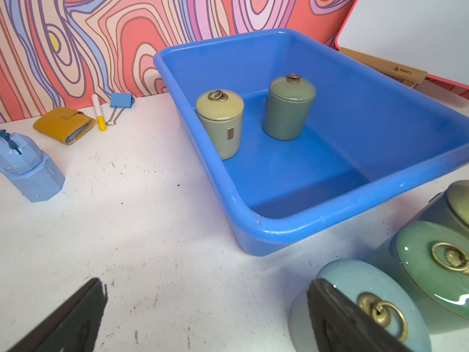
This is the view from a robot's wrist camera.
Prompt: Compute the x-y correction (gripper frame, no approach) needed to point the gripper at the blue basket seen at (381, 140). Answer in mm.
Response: Right 273 mm, then down 27 mm

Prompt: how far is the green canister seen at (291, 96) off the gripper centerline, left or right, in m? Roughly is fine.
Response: Right 0.14 m

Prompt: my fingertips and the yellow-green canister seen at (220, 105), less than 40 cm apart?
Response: Yep

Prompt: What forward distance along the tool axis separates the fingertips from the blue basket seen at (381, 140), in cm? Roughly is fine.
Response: ~25 cm

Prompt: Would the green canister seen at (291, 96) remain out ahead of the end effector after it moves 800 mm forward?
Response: Nope

